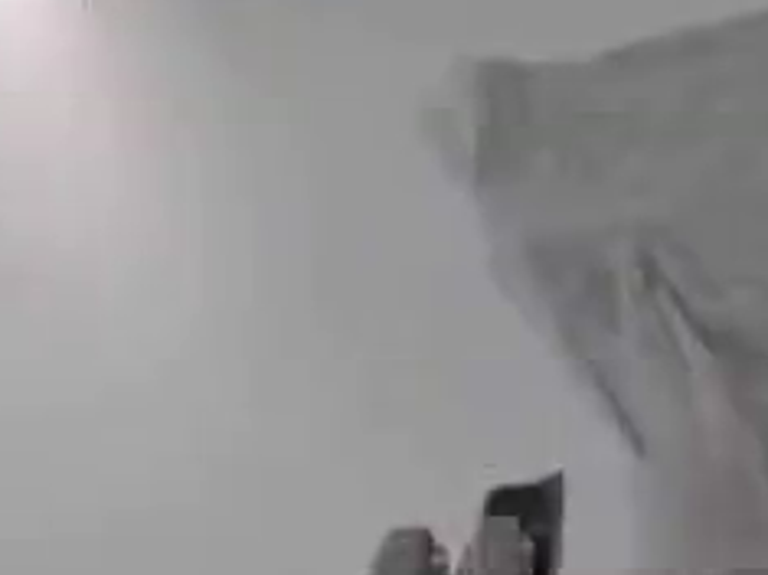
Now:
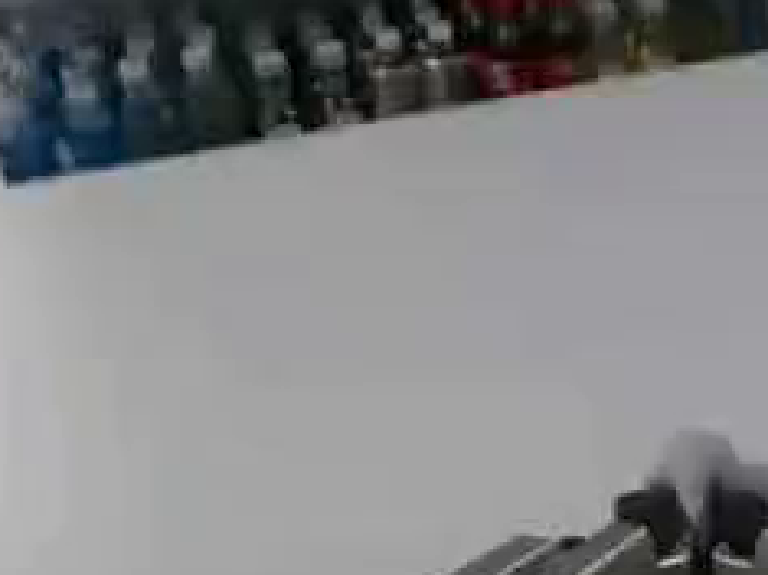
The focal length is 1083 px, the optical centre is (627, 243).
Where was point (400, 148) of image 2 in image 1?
out of view
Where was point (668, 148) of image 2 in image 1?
out of view
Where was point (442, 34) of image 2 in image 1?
out of view
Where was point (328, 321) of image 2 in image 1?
[443, 45]
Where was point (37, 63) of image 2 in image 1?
out of view
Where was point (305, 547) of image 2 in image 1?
[432, 198]
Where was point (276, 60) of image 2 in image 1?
out of view
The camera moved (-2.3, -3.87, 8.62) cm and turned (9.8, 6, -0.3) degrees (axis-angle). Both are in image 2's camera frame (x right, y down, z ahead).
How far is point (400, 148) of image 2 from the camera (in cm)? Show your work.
Same point in image 1: out of view, so can't triangulate
Depth by eye: about 57.3 cm
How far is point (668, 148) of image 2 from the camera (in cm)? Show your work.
Same point in image 1: out of view, so can't triangulate
Depth by eye: about 56.4 cm
